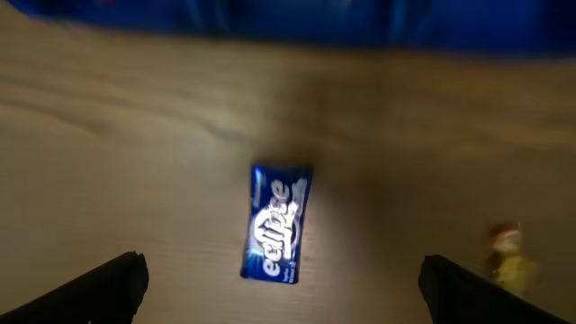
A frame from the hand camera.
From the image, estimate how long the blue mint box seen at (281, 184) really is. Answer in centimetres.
7.3

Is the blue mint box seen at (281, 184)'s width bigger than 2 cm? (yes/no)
yes

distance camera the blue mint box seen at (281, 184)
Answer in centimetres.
18.4

